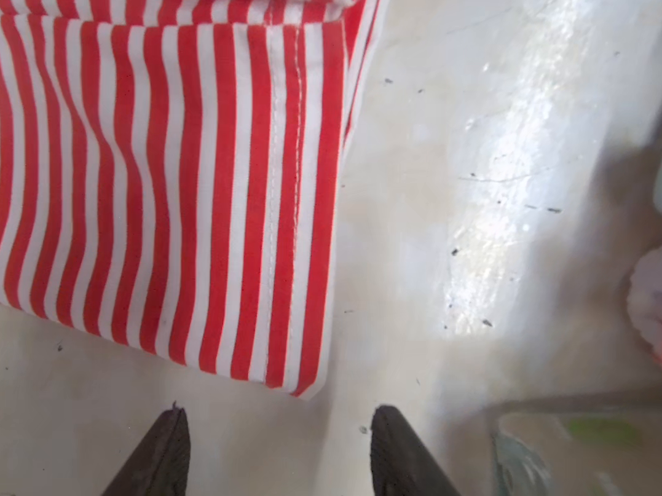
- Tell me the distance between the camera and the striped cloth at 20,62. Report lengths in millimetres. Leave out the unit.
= 125
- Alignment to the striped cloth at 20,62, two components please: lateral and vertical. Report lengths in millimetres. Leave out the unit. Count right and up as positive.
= (-75, +68)
